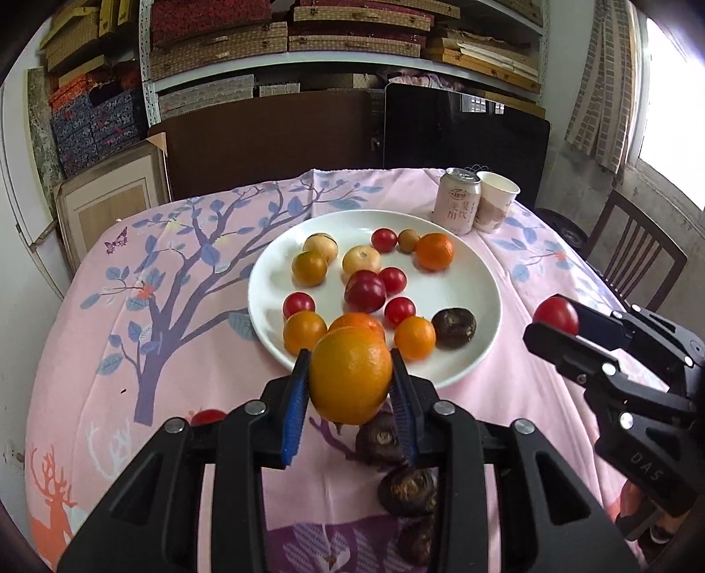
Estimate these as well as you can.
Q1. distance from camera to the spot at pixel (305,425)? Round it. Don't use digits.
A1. nineteen centimetres

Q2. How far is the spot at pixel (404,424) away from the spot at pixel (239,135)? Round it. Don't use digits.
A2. one hundred seven centimetres

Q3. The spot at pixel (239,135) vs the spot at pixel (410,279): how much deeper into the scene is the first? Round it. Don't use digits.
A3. fifty-four centimetres

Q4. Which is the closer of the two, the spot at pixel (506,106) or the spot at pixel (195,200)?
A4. the spot at pixel (195,200)

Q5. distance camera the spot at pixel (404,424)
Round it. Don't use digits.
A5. eight centimetres

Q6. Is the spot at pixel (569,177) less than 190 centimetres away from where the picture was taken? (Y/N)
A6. Y

